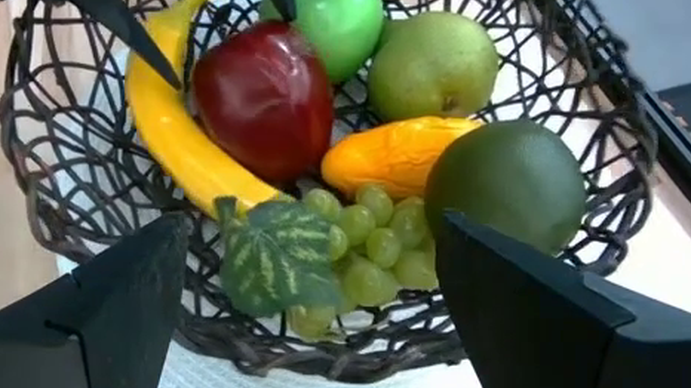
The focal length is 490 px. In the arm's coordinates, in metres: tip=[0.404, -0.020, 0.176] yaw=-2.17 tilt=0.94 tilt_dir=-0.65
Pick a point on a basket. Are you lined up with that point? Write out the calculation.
Basket: pixel (576, 55)
Spot straight below the gripper: (274, 372)
Error right in the image ≈ 0.250 m
Error up in the image ≈ 0.244 m
Image right, in the arm's axes = (cos(yaw), sin(yaw)) = (cos(-2.17), sin(-2.17)) = (-0.564, -0.826)
Image up, in the arm's axes = (-sin(yaw), cos(yaw)) = (0.826, -0.564)
Move = error right × image right + error up × image up = 0.250 × (-0.564, -0.826) + 0.244 × (0.826, -0.564) = (0.061, -0.344) m
New position = tip + move = (0.404, -0.020) + (0.061, -0.344) = (0.465, -0.364) m
Length of the move = √(0.061² + (-0.344)²) = 0.349 m
Lined up (within 0.02 m)? 0.349 ≥ 0.02, so no
